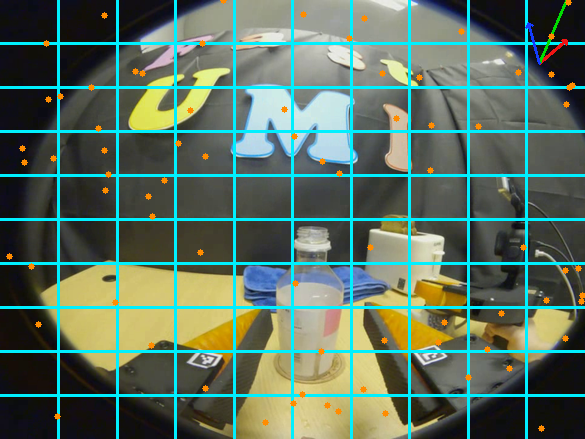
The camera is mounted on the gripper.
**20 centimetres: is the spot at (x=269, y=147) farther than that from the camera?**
yes

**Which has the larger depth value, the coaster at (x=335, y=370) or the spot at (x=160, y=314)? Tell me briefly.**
The spot at (x=160, y=314), by depth.

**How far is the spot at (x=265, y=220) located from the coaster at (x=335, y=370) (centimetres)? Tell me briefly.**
Close to 41 centimetres.

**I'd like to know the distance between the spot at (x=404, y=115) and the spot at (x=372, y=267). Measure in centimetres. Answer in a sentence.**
It comes to 64 centimetres.

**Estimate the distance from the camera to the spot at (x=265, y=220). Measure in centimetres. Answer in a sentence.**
It's about 50 centimetres away.

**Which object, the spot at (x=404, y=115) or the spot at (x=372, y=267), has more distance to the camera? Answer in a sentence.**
The spot at (x=404, y=115) is deeper.

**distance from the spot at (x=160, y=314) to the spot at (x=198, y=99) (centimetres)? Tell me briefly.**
Around 67 centimetres.

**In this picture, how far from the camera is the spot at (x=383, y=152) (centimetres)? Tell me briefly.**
Approximately 54 centimetres.

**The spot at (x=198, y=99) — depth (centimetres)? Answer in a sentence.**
That's 47 centimetres.

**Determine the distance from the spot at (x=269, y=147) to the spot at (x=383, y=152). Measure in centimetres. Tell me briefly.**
approx 35 centimetres

